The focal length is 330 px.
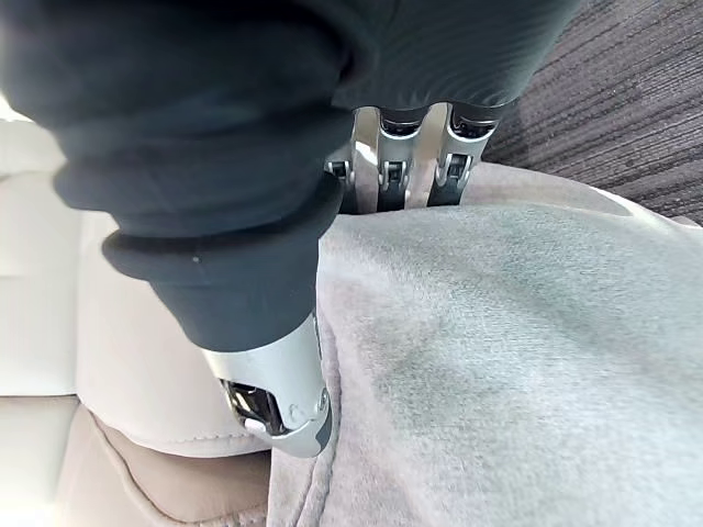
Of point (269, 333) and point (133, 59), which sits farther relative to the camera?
point (269, 333)

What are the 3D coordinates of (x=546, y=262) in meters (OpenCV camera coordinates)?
(0.069, -0.004, 0.111)

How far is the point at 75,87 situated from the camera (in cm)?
3.6

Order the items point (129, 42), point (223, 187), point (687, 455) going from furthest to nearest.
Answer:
point (687, 455)
point (223, 187)
point (129, 42)

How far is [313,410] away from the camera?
8.8cm

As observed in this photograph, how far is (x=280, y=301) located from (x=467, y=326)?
64 millimetres

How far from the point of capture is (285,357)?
0.08 meters

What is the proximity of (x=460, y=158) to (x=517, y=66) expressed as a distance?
6.4 centimetres

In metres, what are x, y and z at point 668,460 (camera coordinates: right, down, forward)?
(0.082, 0.046, 0.081)

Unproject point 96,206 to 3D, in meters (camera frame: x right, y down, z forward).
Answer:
(-0.040, -0.011, 0.054)

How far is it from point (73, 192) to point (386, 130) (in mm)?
95

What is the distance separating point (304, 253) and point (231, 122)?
2.8 cm

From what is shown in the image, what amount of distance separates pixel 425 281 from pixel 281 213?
6.5 centimetres

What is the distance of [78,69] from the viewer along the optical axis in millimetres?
34

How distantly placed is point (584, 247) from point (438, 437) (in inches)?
3.18

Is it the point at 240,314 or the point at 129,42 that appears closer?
the point at 129,42

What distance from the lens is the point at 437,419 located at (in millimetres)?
96

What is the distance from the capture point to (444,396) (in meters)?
0.10

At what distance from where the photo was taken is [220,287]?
0.06 metres

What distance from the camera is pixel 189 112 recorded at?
4.4cm

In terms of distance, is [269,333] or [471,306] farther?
[471,306]

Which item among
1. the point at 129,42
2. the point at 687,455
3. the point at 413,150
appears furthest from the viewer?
the point at 413,150

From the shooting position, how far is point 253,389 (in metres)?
0.07
